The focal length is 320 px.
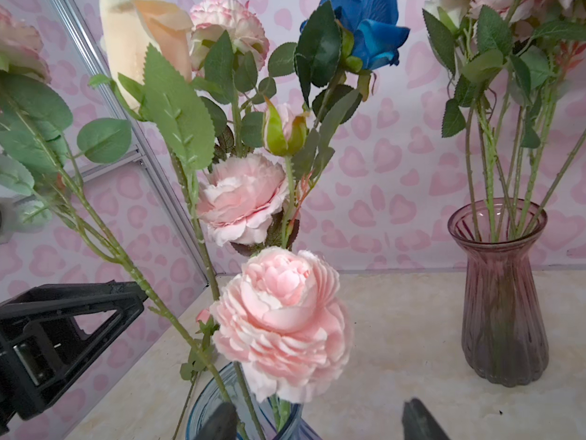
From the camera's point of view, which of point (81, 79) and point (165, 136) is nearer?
point (165, 136)

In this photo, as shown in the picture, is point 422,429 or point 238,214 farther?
point 238,214

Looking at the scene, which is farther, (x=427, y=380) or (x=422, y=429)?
(x=427, y=380)

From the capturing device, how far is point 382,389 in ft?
1.470

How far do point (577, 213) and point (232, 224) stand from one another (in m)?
0.593

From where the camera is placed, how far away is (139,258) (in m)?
0.873

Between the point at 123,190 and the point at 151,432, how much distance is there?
551 millimetres

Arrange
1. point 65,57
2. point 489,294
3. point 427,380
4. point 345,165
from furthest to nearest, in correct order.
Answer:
point 65,57
point 345,165
point 427,380
point 489,294

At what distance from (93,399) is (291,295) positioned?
830 mm

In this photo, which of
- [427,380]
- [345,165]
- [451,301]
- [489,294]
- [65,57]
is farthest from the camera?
[65,57]

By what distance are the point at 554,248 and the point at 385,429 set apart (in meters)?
0.428

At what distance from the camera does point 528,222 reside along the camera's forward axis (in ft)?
1.099

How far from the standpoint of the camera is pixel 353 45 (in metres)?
0.201

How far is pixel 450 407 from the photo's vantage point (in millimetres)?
388

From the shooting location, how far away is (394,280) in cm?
65.0

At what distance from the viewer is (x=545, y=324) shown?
43.4 cm

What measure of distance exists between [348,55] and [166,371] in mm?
687

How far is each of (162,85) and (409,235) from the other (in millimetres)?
600

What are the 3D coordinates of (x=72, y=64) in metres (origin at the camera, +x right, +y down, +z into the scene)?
(-0.510, -0.335, 0.796)

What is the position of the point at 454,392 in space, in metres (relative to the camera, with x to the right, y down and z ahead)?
(0.221, 0.221, 0.403)

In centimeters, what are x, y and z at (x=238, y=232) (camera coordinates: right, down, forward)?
(-3.0, 0.8, 18.3)

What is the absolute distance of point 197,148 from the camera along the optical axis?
162mm

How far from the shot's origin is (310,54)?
20.6 centimetres
